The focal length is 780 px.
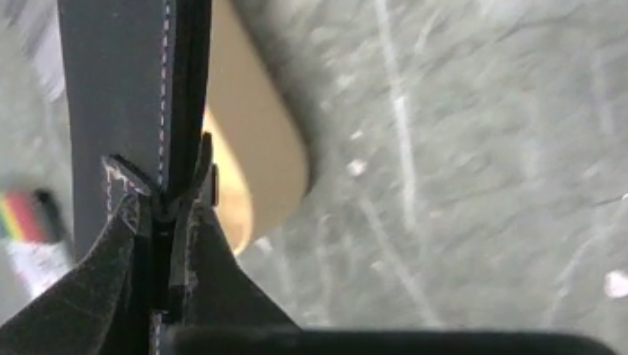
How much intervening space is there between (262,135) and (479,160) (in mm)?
86

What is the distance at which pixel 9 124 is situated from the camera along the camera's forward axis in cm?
54.6

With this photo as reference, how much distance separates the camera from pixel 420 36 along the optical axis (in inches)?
11.01

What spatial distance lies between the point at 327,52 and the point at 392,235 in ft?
0.27

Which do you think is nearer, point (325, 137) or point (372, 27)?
point (372, 27)

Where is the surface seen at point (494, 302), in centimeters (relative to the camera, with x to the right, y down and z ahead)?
(6.7, 4.7, 31.2)

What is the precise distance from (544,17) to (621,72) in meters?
0.03

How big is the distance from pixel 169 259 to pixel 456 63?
0.18 meters

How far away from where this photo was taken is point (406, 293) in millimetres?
343

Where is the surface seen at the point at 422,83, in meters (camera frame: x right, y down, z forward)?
(0.038, -0.034, 0.288)

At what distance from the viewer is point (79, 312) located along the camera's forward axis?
87mm

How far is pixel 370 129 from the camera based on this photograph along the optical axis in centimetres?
31.5

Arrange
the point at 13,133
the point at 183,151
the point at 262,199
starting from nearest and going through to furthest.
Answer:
1. the point at 183,151
2. the point at 262,199
3. the point at 13,133

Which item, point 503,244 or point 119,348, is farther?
point 503,244

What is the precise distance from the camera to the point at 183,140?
13.9 cm

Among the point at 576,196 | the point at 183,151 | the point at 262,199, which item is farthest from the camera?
the point at 262,199

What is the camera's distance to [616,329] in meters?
0.28

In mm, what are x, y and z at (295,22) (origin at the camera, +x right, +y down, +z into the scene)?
(-8, -63, 316)

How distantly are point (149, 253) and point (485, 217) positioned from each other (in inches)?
7.98

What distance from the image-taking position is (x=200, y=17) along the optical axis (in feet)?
0.43

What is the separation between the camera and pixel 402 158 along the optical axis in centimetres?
31.0

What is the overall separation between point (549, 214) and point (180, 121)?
0.576 feet
